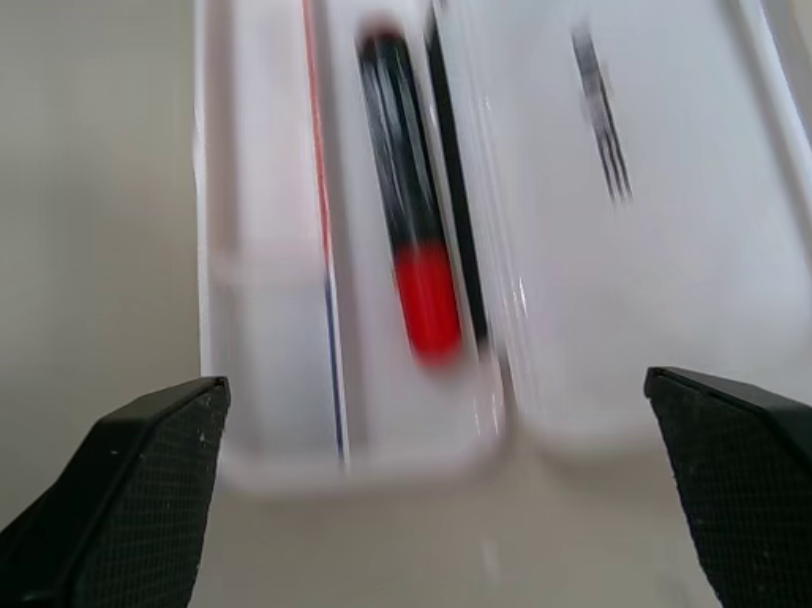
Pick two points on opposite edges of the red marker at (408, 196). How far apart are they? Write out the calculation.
Physical size ≈ 1.7 cm
Edges: (383, 201), (435, 192)
Size in the image = √((435 - 383)² + (201 - 192)²) = 53 px
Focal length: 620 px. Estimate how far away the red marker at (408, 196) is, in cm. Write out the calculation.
Distance from the camera = focal length × physical size / size in the image = 620 × 1.7 / 53 = 19.9 cm
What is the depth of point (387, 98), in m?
0.212
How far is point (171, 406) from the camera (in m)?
0.081
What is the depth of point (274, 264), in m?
0.200
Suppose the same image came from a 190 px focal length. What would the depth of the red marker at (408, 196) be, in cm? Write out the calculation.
Distance from the camera = focal length × physical size / size in the image = 190 × 1.7 / 53 = 6.1 cm
